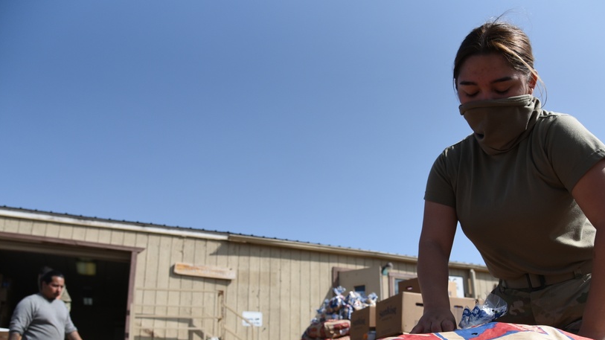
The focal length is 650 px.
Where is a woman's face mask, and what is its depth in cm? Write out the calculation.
Location: (500, 120)
Edges: (470, 127), (538, 111)
Apparent span = √((538 - 470)² + (127 - 111)²) = 70 px
Physical span ≈ 16.9 cm
Distance = focal length · physical span / apparent span = 650 · 16.9 / 70 = 156.9 cm
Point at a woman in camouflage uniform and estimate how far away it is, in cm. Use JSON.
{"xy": [534, 212], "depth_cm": 150.6}
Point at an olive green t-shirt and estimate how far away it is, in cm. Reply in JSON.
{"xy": [523, 197], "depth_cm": 152.5}
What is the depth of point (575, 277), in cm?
153.3
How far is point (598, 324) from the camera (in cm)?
139.0
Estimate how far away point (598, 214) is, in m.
1.40
